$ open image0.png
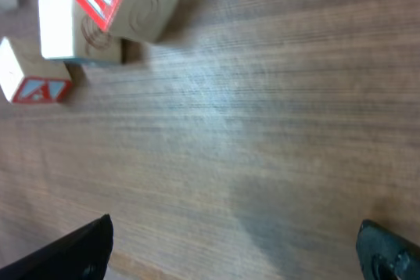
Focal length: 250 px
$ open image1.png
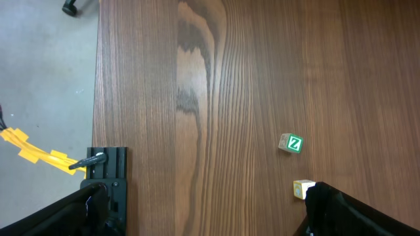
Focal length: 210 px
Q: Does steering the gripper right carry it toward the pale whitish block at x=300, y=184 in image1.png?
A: Yes
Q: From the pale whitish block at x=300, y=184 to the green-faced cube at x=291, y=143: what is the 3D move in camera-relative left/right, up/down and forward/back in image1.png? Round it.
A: 2 centimetres to the left, then 8 centimetres up, then 0 centimetres back
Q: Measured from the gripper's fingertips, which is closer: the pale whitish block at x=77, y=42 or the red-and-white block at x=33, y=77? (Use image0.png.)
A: The pale whitish block
